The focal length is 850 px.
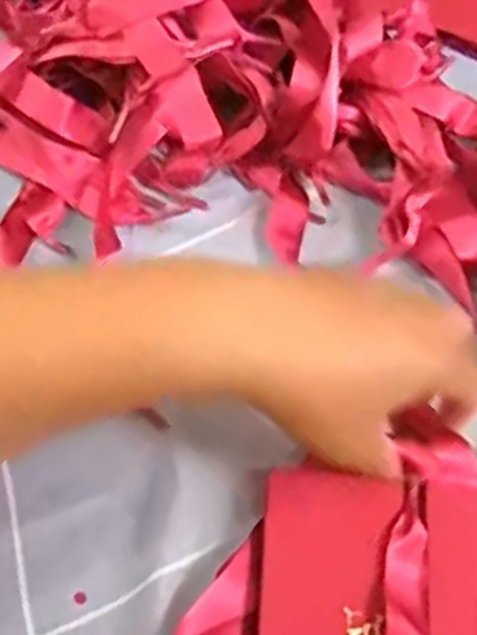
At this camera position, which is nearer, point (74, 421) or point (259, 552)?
point (74, 421)

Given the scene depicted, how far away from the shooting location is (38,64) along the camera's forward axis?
0.45m

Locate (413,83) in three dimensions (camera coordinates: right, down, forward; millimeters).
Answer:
(97, -130, 476)

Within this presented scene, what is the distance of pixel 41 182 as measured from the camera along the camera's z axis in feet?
1.53

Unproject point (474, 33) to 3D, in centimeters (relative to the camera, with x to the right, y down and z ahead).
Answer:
(15.3, -18.4, 55.7)

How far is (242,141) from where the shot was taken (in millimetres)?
479

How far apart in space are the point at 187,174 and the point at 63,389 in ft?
0.63

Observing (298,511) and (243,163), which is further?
(243,163)

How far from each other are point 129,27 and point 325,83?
108mm

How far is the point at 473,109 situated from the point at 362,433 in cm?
24.5

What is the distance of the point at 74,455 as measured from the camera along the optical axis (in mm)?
395

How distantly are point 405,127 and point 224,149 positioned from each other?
10.1cm

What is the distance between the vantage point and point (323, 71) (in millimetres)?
436

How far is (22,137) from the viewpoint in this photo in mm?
470

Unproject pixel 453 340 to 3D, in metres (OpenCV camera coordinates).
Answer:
(0.090, 0.010, 0.363)

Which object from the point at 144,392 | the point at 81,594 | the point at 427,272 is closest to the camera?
the point at 144,392

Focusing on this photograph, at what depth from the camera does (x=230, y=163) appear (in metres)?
0.48

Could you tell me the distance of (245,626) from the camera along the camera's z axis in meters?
0.35

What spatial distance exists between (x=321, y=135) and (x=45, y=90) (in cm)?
15.0

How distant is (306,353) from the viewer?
321 millimetres

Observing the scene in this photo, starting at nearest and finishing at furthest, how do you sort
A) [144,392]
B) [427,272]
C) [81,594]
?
1. [144,392]
2. [81,594]
3. [427,272]

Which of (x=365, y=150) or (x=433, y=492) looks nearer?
(x=433, y=492)

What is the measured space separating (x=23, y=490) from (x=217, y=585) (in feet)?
0.33
